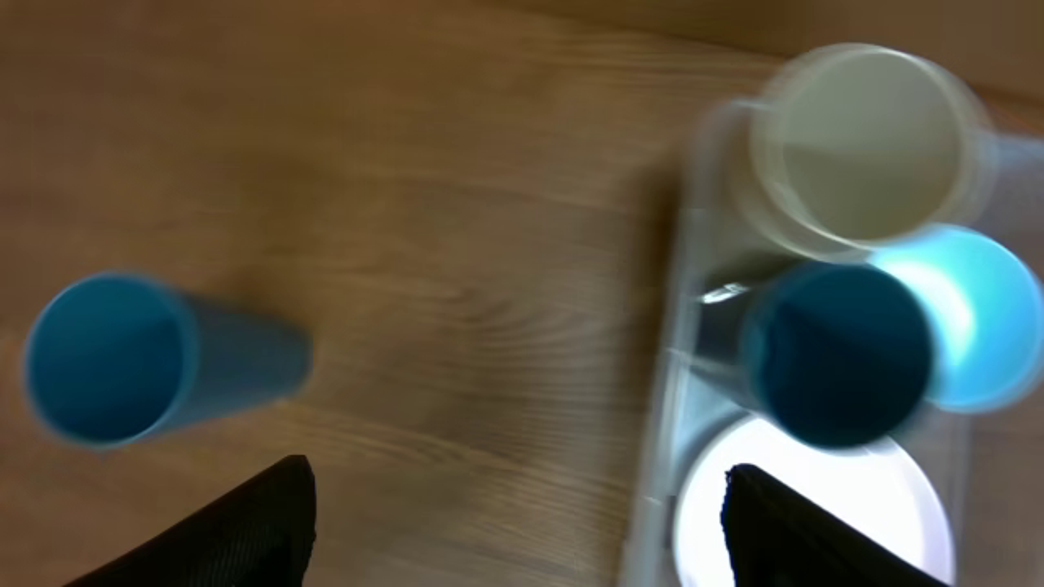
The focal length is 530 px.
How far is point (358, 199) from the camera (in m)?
0.450
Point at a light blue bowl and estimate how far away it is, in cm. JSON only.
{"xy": [973, 284], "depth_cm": 37.5}
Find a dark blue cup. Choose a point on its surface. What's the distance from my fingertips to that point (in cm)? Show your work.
Where the fingertips would meet: pixel (518, 482), depth ≈ 9.5 cm
Dark blue cup: pixel (150, 361), depth ≈ 33.6 cm
Ahead = object depth - fingertip depth = 33.6 - 9.5 = 24.1 cm
Right of the fingertips ≈ -23.8 cm
Down from the fingertips ≈ 0.8 cm
Straight-line distance = √(ahead² + right² + down²) = √(24.1² + (-23.8)² + 0.8²) = 33.9 cm
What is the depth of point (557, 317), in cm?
43.1
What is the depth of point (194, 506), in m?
0.425
